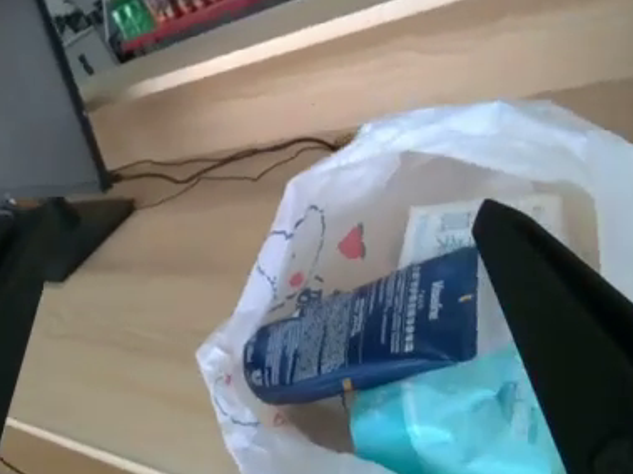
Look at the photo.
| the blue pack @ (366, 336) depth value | 12.4 inches |
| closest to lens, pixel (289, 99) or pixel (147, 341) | Pixel (147, 341) |
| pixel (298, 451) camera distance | 12.4 inches |
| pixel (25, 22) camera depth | 22.6 inches |
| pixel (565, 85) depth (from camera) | 24.7 inches |
